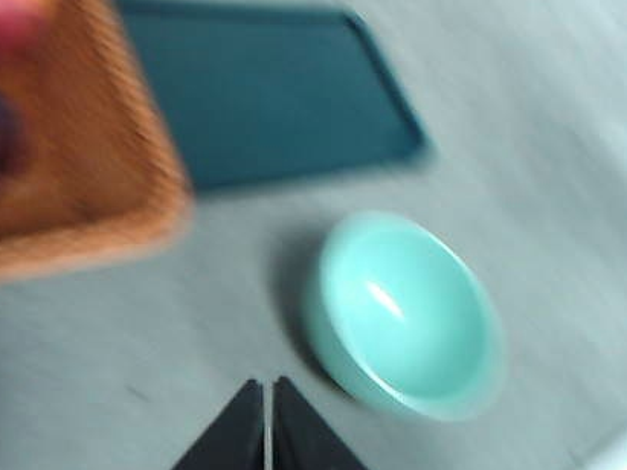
Prompt: Check whether the distance from the camera to the spot at pixel (610, 321) exceeds 10 inches. Reply YES or NO.
Response: YES.

Prompt: Let me know how far beyond the spot at pixel (199, 275) the spot at pixel (452, 214) sits along the viewing direction. (Unit: inches) Tell me briefly.
Response: 6.3 inches.

Prompt: Measured from the camera, is the spot at pixel (565, 257) farther than the spot at pixel (621, 160)? Reply YES or NO.
Response: NO.

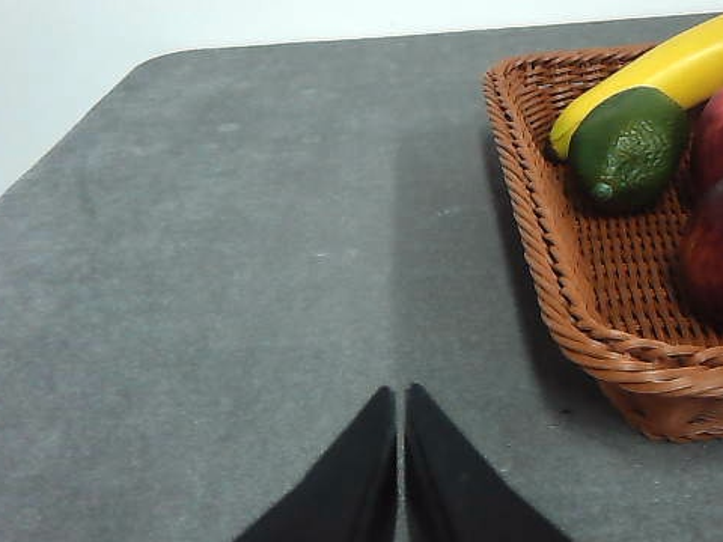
Prompt: Check whether the distance from the camera to the spot at pixel (106, 51) exceeds 69 inches. Reply YES or NO.
Response: NO.

Prompt: Let me know how far beyond the spot at pixel (184, 238) the spot at pixel (85, 73) sits along the viewing direction. (Unit: inches) Tell me briefly.
Response: 12.9 inches.

Prompt: Measured from the camera, is the spot at pixel (717, 277) farther than the spot at pixel (543, 74)? Reply YES or NO.
Response: NO.

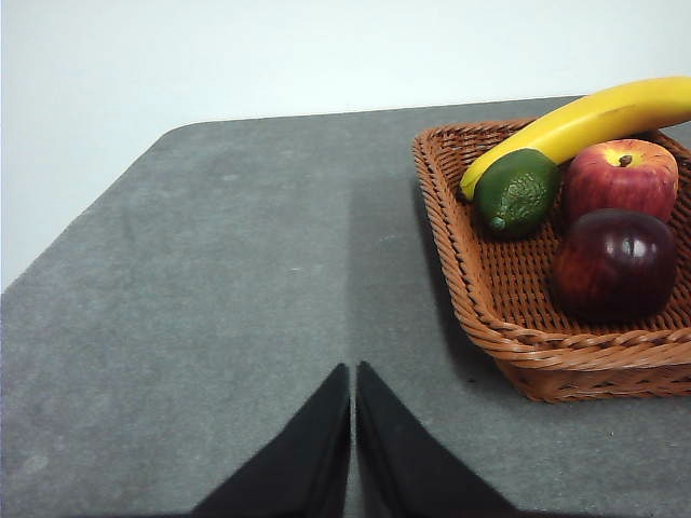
Prompt: Check whether the distance from the camera to the spot at pixel (352, 73) exceeds 40 inches. Reply YES or NO.
Response: NO.

Prompt: Let me know how far beyond the spot at pixel (488, 437) the spot at pixel (76, 17) sits along the viewing direction. (Unit: inches) Tell me briefly.
Response: 15.8 inches.

Prompt: Measured from the camera, is the spot at pixel (408, 247) farther than the spot at pixel (272, 357)? Reply YES or NO.
Response: YES.

